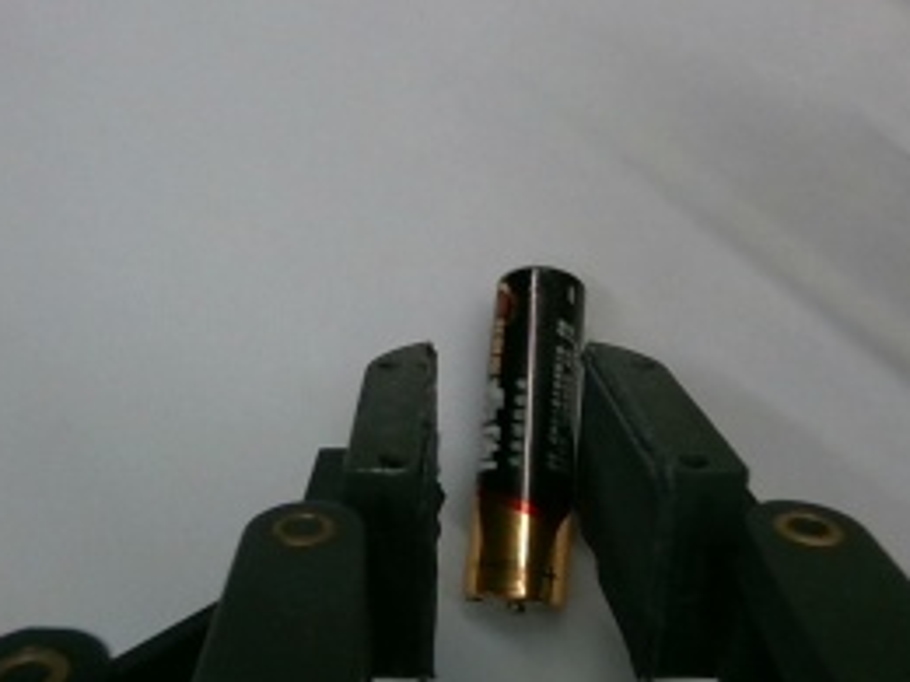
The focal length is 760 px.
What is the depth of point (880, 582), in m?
0.06
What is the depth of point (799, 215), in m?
0.13
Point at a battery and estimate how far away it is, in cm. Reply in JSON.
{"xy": [526, 449], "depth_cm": 10.6}
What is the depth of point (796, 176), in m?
0.13
